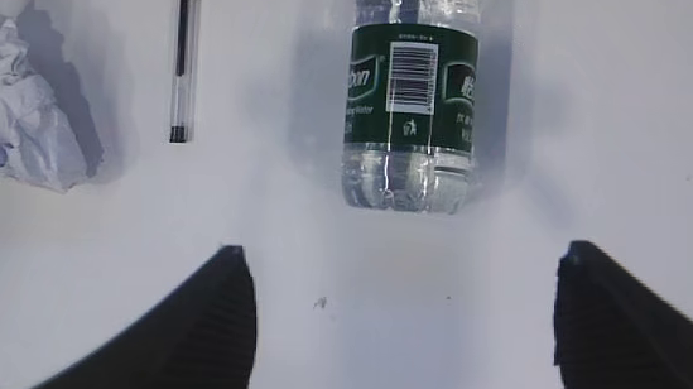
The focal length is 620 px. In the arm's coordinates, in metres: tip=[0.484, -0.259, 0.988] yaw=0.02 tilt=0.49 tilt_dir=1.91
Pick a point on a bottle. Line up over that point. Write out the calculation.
Bottle: at (408, 155)
Spot straight below the gripper: (451, 200)
Error right in the image ≈ -0.018 m
Error up in the image ≈ 0.020 m
Image right, in the arm's axes = (cos(yaw), sin(yaw)) = (cos(0.02), sin(0.02)) = (1.000, 0.020)
Image up, in the arm's axes = (-sin(yaw), cos(yaw)) = (-0.020, 1.000)
Move = error right × image right + error up × image up = -0.018 × (1.000, 0.020) + 0.020 × (-0.020, 1.000) = (-0.018, 0.020) m
Target = tip + move = (0.484, -0.259) + (-0.018, 0.020) = (0.466, -0.239) m
Length of the move = √((-0.018)² + 0.020²) = 0.027 m
Lined up before moving (within 0.02 m)? 0.027 ≥ 0.02, so no
